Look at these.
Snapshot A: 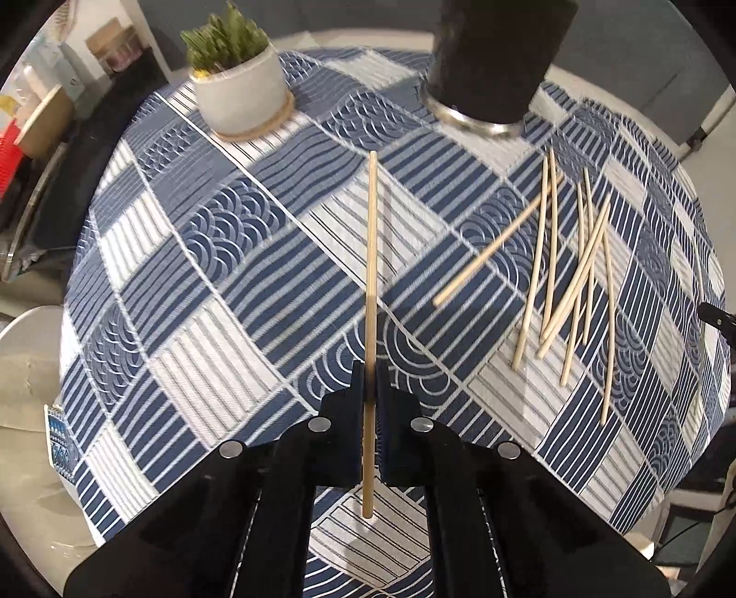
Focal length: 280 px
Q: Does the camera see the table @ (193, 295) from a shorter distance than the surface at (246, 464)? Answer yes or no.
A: no
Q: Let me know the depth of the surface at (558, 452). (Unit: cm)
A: 15.1 cm from the camera.
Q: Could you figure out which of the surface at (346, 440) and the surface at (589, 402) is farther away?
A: I'd go with the surface at (589, 402).
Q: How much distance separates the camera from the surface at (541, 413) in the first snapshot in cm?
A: I'd estimate 15.9 cm.
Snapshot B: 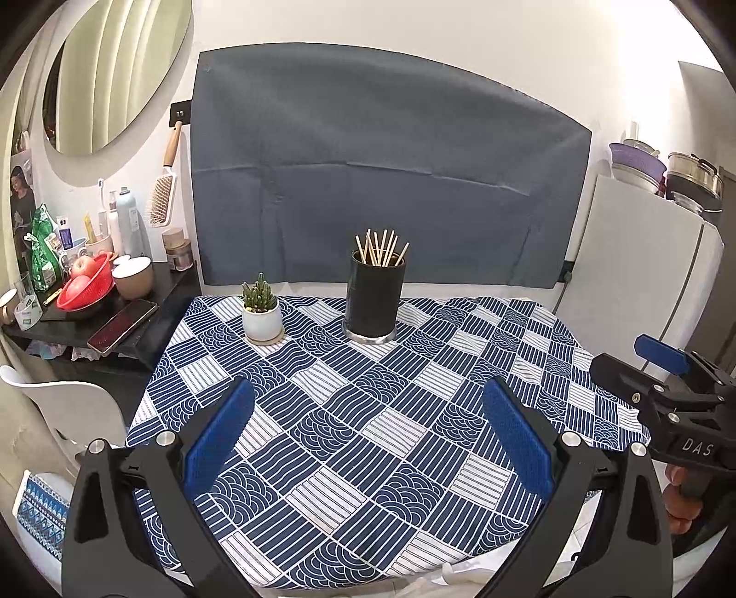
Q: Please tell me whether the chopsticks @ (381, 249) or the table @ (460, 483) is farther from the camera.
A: The chopsticks is the more distant one.
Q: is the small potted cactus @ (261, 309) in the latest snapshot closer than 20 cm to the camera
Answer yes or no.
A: no
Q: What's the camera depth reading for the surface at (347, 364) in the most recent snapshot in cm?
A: Close to 50.0 cm.
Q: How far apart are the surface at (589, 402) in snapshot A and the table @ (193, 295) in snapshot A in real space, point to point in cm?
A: About 30.8 cm apart.
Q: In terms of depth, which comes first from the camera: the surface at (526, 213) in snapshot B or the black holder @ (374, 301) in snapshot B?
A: The closer one is the black holder @ (374, 301) in snapshot B.
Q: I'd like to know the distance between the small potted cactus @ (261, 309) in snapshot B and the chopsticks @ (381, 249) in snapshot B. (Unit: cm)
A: Roughly 26.4 cm.
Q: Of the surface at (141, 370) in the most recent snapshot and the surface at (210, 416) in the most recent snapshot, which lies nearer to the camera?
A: The surface at (210, 416) in the most recent snapshot is nearer the lens.
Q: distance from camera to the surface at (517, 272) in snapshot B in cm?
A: It's 84.3 cm away.
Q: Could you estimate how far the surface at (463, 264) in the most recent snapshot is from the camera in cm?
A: The depth is 79.4 cm.
